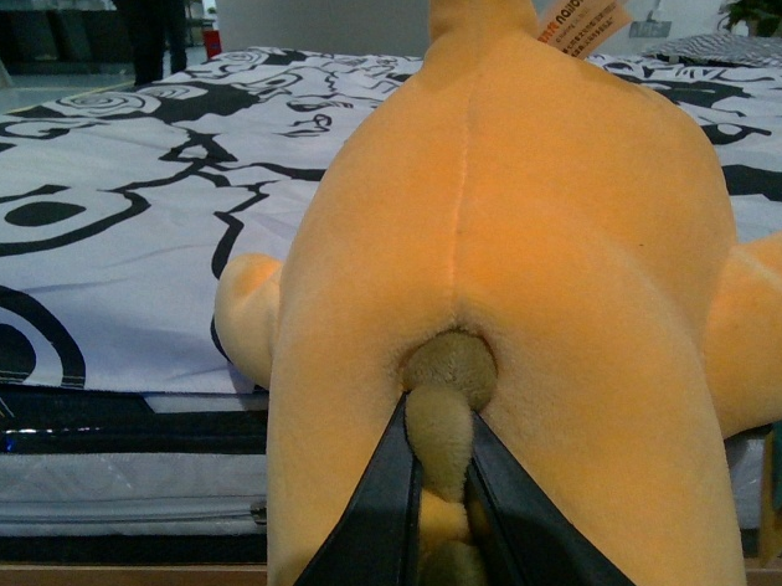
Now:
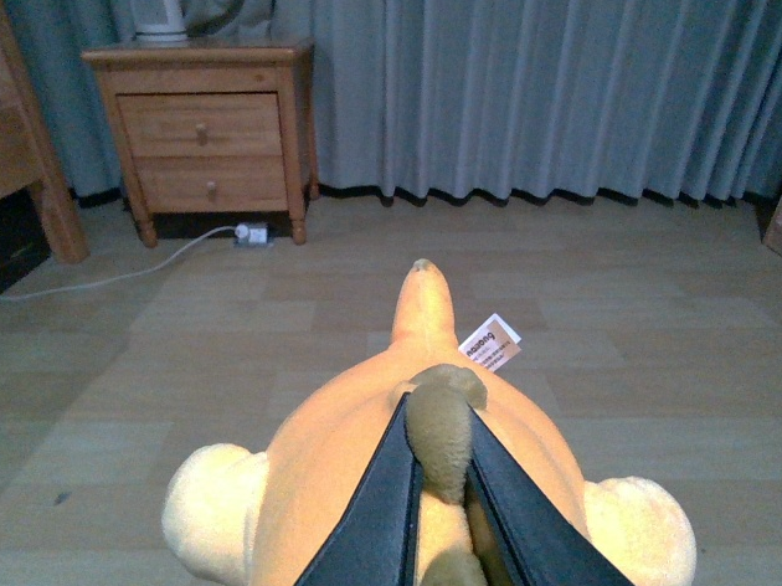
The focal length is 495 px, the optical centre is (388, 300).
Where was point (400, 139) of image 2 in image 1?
hidden
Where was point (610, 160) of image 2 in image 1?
hidden
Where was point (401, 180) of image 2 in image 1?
hidden
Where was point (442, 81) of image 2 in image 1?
hidden
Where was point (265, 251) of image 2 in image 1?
hidden
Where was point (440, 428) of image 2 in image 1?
moved
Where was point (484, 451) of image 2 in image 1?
on the gripper
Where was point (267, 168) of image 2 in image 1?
hidden
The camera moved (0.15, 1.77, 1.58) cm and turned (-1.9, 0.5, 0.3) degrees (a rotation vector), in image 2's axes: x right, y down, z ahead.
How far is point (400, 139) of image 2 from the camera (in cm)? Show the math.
Same point in image 1: hidden, so can't triangulate
Depth by eye ≈ 151.8 cm
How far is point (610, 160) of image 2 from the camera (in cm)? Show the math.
Same point in image 1: hidden, so can't triangulate
Depth by eye ≈ 158.6 cm
